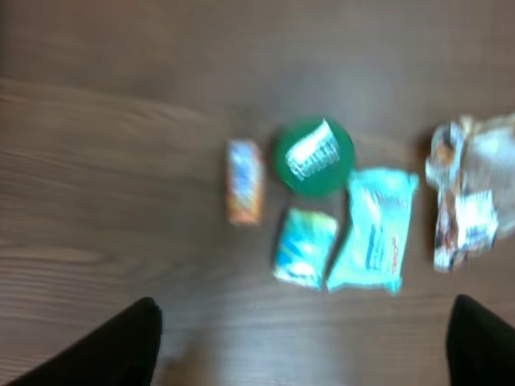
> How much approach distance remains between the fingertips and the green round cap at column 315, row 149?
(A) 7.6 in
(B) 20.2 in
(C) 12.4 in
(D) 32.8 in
A
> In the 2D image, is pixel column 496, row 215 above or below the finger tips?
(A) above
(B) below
A
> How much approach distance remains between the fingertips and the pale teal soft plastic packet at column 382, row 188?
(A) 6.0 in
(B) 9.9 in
B
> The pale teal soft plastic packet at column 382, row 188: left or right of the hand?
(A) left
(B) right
B
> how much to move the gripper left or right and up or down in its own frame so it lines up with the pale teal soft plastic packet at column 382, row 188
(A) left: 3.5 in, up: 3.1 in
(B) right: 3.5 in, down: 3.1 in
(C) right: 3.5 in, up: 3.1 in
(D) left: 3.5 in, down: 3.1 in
B
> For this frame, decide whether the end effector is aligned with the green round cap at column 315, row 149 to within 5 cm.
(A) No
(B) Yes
B
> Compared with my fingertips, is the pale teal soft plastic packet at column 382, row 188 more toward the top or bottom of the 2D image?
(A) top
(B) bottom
A
